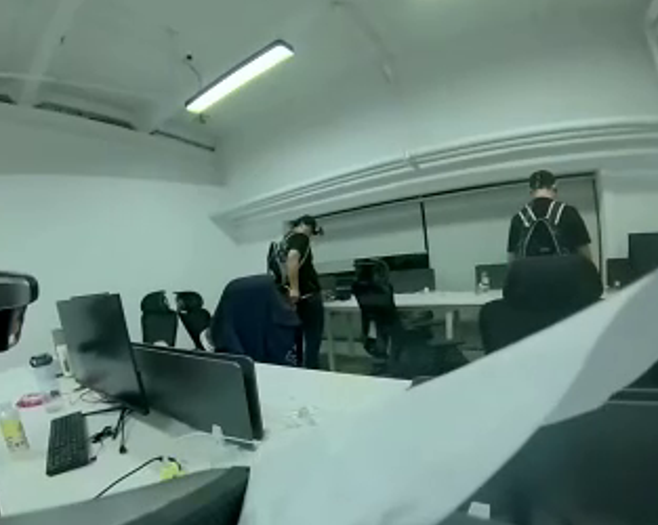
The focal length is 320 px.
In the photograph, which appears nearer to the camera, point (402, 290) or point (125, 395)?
point (125, 395)

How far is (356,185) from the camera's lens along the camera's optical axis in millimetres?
3690

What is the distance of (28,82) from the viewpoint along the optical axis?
77.04 inches

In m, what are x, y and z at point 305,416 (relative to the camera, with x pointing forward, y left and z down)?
(0.866, 0.055, 0.451)

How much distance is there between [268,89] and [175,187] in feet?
5.502

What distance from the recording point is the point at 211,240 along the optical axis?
4.079m

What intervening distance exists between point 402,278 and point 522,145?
1695mm

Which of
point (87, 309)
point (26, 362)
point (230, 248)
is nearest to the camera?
point (87, 309)

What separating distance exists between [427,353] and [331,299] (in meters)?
1.594

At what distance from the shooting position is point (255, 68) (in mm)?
2344

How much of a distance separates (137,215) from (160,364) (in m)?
2.995

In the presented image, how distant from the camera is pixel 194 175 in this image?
4.066 meters

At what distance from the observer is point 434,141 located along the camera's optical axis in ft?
10.913

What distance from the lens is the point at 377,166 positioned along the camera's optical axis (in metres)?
3.073

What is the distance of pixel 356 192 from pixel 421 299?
1407mm

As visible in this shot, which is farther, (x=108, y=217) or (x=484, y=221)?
(x=484, y=221)

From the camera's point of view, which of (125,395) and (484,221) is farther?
(484,221)

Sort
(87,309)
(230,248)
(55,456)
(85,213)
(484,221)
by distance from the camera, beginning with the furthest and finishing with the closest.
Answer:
1. (230,248)
2. (484,221)
3. (85,213)
4. (87,309)
5. (55,456)

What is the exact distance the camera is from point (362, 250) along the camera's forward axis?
4.036m

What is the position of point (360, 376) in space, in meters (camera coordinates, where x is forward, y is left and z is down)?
(1.235, -0.137, 0.451)

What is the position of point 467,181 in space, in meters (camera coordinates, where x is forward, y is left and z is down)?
(3.354, -1.458, -0.854)

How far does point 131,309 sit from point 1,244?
1.474 m

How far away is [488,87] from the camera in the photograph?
3040 mm
